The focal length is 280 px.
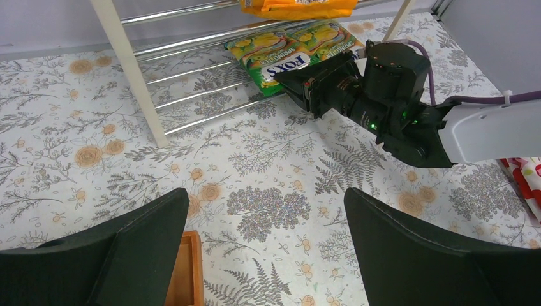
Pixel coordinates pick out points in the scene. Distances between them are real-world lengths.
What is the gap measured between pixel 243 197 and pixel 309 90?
19.4 cm

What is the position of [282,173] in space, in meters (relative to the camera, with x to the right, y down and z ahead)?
(0.018, 0.030, 0.461)

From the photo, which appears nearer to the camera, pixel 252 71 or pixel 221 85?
pixel 252 71

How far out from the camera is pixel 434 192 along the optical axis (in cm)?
47.8

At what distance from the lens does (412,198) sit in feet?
1.53

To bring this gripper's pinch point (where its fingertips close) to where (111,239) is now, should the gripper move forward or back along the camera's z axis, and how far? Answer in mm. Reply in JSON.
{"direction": "back", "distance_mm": 72}

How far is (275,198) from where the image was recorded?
0.44 meters

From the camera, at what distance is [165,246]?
11.5cm

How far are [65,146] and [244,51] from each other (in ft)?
1.12

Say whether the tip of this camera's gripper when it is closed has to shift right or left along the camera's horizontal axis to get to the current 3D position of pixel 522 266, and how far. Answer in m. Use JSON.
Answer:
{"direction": "right", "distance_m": 0.045}

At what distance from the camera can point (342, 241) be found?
0.42m

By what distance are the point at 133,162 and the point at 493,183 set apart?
638 mm

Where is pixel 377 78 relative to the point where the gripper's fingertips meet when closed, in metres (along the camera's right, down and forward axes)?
(0.129, -0.112, 0.178)

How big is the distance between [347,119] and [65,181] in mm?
488

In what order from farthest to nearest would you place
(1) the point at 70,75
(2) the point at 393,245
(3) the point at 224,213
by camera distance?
(1) the point at 70,75 > (3) the point at 224,213 > (2) the point at 393,245

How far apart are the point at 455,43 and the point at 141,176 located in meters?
0.80

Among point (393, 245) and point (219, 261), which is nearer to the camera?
point (393, 245)

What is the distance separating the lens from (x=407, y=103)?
32.4cm

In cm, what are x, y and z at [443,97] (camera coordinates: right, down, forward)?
(37.5, -12.9, 59.6)

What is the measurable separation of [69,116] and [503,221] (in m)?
0.77

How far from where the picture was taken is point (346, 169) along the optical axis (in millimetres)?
479

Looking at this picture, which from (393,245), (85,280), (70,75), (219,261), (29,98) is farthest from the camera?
(70,75)

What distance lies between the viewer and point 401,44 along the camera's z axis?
1.068ft

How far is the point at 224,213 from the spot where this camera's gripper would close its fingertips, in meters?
0.28

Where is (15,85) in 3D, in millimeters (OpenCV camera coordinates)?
(-454, -126, 481)

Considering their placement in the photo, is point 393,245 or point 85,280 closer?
point 85,280

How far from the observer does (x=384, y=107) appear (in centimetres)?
35.8
